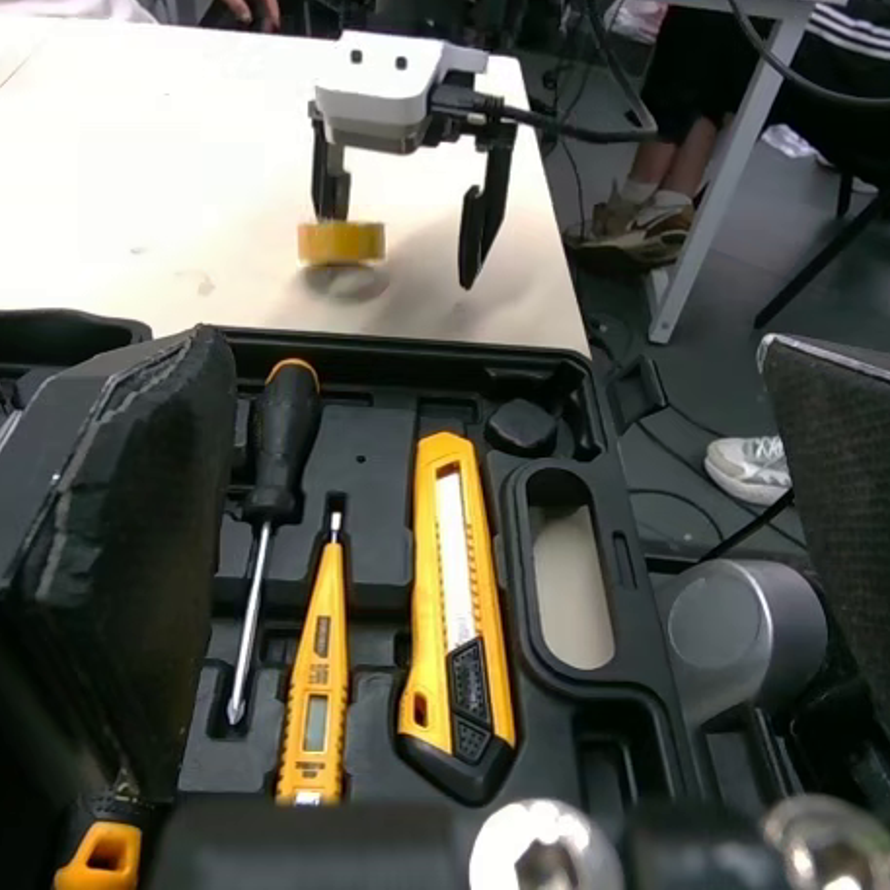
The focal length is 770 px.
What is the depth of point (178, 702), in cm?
7.5
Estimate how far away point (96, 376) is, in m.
0.071
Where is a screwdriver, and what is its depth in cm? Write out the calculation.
Pixel: (310, 762)
Endpoints: (297, 656), (347, 659)
Size in the image = √((347 - 297)² + (659 - 656)²) = 50 px
Physical size ≈ 1.5 cm
Depth = focal length × physical size / size in the image = 770 × 1.5 / 50 = 23.1 cm
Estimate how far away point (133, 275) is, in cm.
41.4
